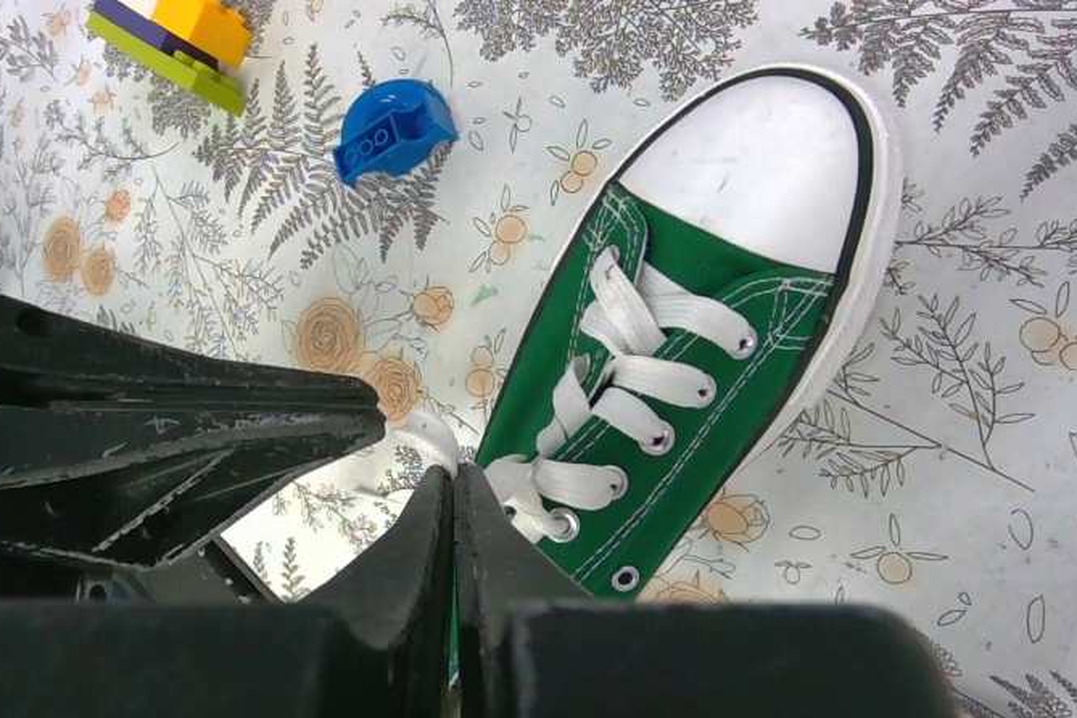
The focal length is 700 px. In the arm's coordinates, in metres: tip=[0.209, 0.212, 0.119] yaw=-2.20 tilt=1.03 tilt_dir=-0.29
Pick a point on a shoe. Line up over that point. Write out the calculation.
Shoe: at (705, 305)
Spot straight below the gripper: (539, 470)
Gap right in the picture ~ 0.042 m
Gap up in the picture ~ 0.043 m
Picture right, in the arm's axes = (cos(yaw), sin(yaw)) = (cos(-2.20), sin(-2.20)) = (-0.589, -0.808)
Picture up, in the arm's axes = (-sin(yaw), cos(yaw)) = (0.808, -0.589)
Move = gap right * picture right + gap up * picture up = 0.042 * (-0.589, -0.808) + 0.043 * (0.808, -0.589) = (0.010, -0.059) m
Target = tip + move = (0.209, 0.212) + (0.010, -0.059) = (0.219, 0.153) m
Length of the move = sqrt(0.010**2 + (-0.059)**2) = 0.060 m
Lined up already (within 0.02 m)? 0.060 >= 0.02, so no
